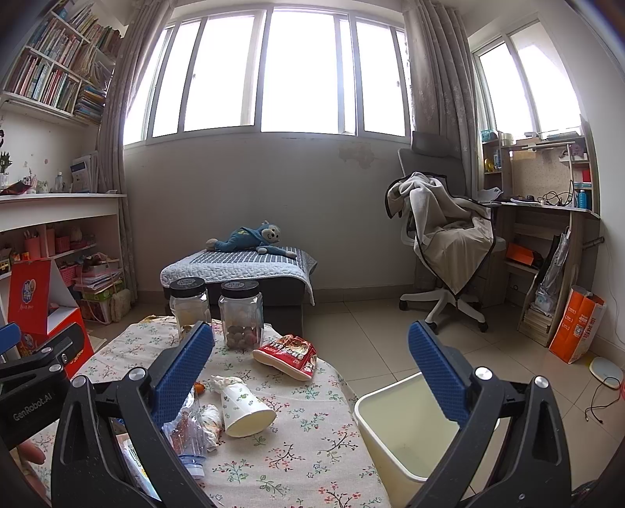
Which of the paper cup near [244, 406] or the office chair near [435, 168] is the shorter distance from the camera? Answer in a sentence. Answer: The paper cup is closest.
Measure the cream trash bin near [406, 430] to the paper cup near [244, 406], straight line. A rough figure will do. Tell me briefly. Answer: Estimated: 0.4 meters.
Camera distance of the cream trash bin near [406, 430]? A rough figure will do. Tell me briefly. Answer: Around 0.4 meters.
Between the point at [500, 124] and the office chair near [435, 168], how far is it? A rough figure will do. Tell me briefly. Answer: Looks like 1.0 meters.
Along the viewing direction, how far away is the point at [286, 63]? A rough figure will do. Answer in a sentence. Answer: The depth is 1.2 meters.
Tell me the distance from the viewpoint to the point at [498, 359]. A rough figure will do. Tell me briefly. Answer: Approximately 0.8 meters.
The point at [498, 359] and the point at [286, 63]: distance? A rough figure will do. Tell me briefly. Answer: Best guess: 2.1 meters.
Is the point at [193, 68] at a shallower depth than the point at [500, 124]? Answer: Yep
